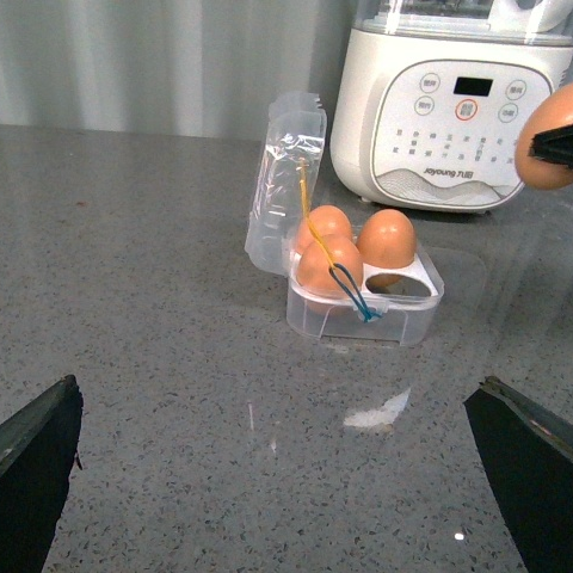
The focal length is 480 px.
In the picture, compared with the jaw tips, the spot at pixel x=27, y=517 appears lower.
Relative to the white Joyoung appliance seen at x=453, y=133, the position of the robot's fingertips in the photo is lower.
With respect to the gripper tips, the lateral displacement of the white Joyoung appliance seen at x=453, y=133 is 0.19 m to the right.
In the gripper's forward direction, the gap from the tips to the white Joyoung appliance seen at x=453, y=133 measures 0.37 m.
